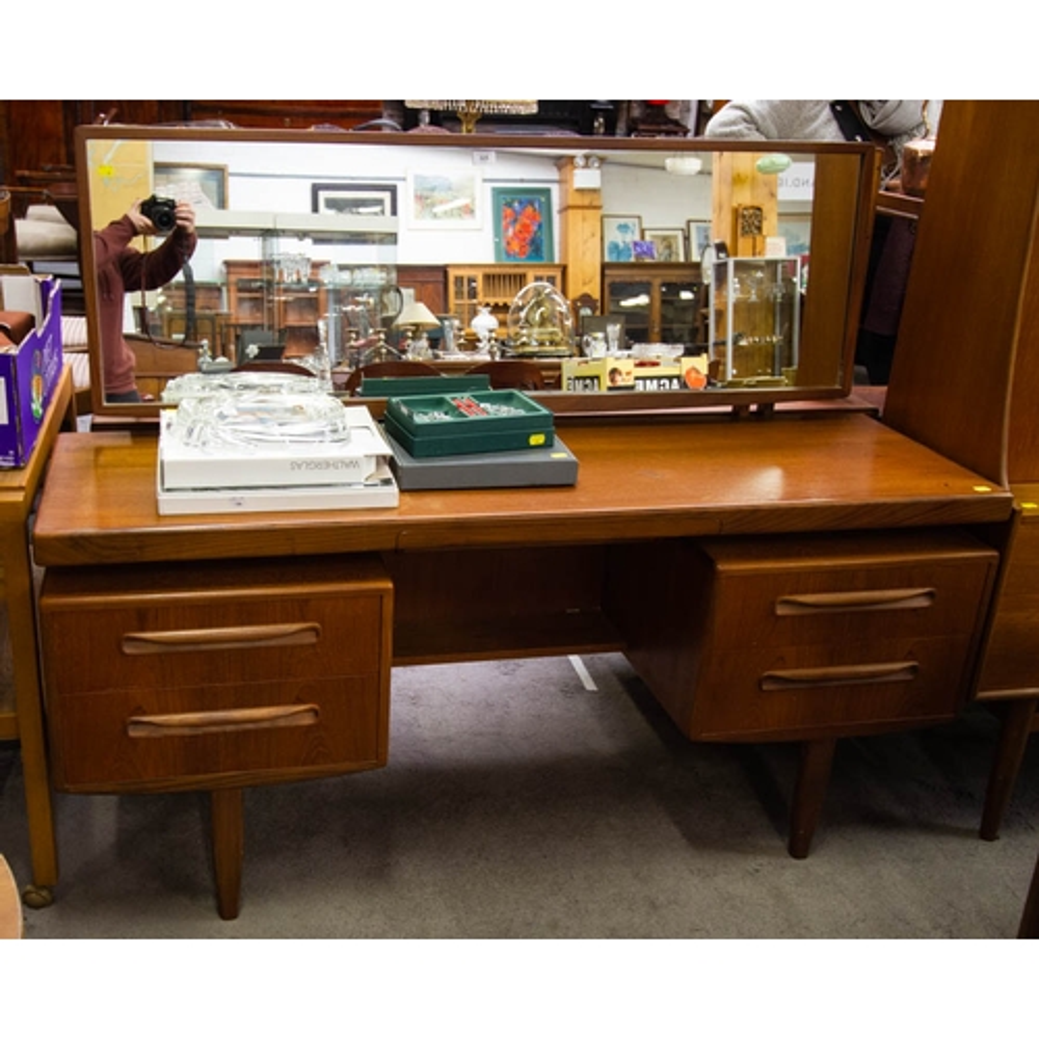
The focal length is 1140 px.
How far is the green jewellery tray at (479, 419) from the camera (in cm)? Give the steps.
Edges: (386, 429), (553, 418)
Physical size ≈ 25.7 cm
Apparent size = √((553 - 386)² + (429 - 418)²) = 167 px
Distance from the camera = focal length · physical size / apparent size = 1140 · 25.7 / 167 = 175.4 cm
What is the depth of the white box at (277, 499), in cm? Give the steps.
Edges: (155, 494), (397, 485)
Physical size ≈ 33.7 cm
Apparent size = √((397 - 155)² + (494 - 485)²) = 242 px
Distance from the camera = focal length · physical size / apparent size = 1140 · 33.7 / 242 = 158.8 cm
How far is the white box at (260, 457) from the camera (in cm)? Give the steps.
Edges: (159, 451), (391, 448)
Physical size ≈ 32.4 cm
Apparent size = √((391 - 159)² + (451 - 448)²) = 232 px
Distance from the camera = focal length · physical size / apparent size = 1140 · 32.4 / 232 = 159.2 cm
